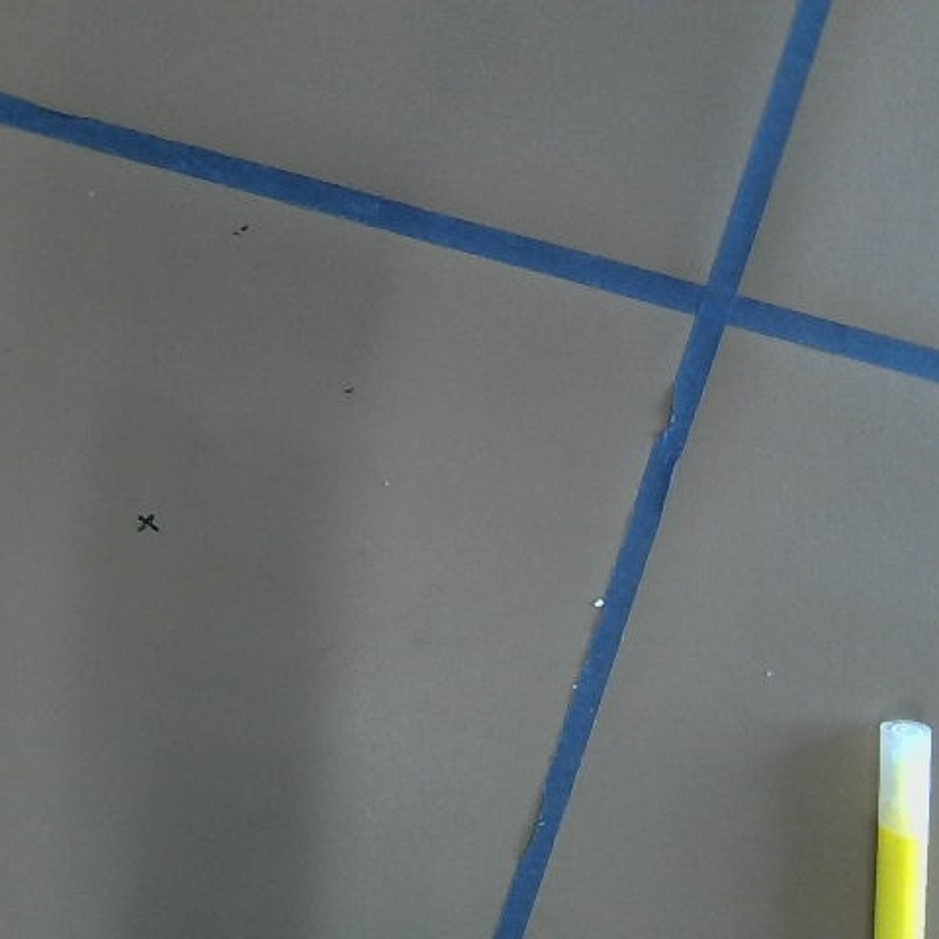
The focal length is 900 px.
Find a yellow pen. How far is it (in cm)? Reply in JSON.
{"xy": [902, 738], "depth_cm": 31.1}
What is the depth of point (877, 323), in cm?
29.7
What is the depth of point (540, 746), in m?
0.320
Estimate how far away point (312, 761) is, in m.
0.325
